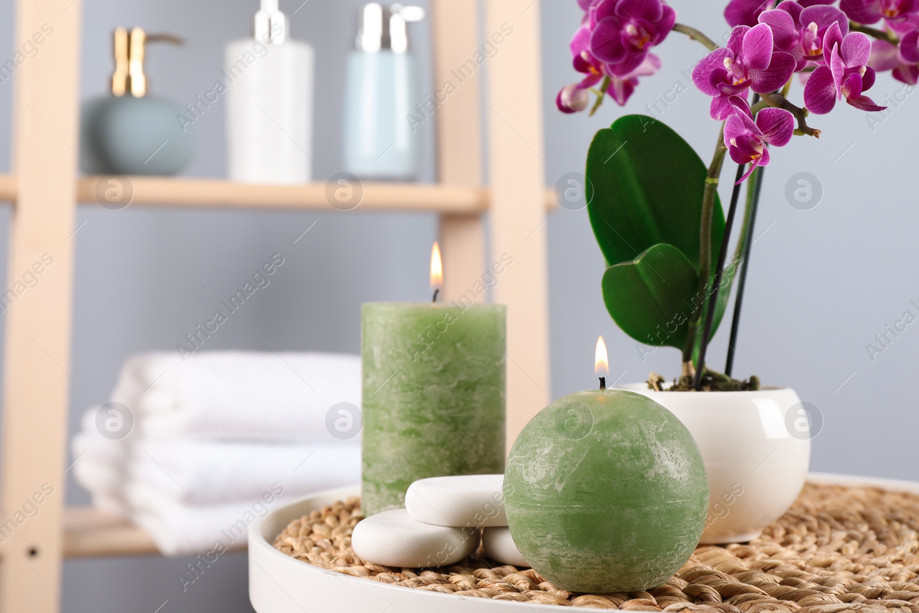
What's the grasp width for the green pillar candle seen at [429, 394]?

0.081 m

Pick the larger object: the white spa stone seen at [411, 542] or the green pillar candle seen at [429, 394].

the green pillar candle

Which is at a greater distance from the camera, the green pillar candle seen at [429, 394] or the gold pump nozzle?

the gold pump nozzle

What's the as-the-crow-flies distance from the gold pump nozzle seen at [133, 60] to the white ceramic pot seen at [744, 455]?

0.705 m

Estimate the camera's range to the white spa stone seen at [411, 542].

0.662 m

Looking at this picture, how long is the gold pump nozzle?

0.063 m

